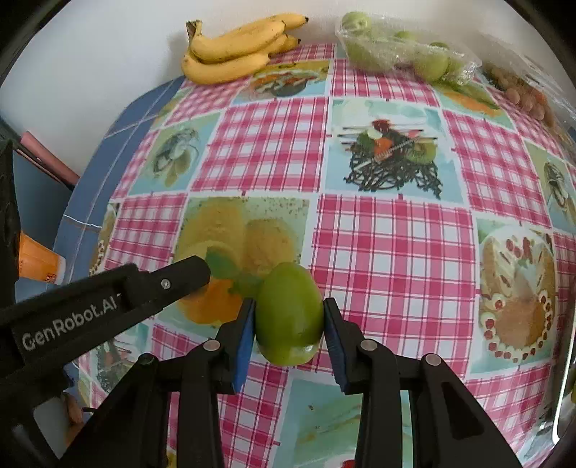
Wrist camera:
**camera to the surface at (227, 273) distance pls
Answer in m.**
0.157 m

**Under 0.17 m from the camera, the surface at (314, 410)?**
Yes

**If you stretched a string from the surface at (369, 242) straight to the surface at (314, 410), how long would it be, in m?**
0.116 m

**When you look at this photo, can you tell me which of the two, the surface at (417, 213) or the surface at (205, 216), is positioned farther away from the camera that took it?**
The surface at (205, 216)

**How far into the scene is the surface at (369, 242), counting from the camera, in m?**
0.138 m

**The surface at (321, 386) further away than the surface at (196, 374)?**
Yes

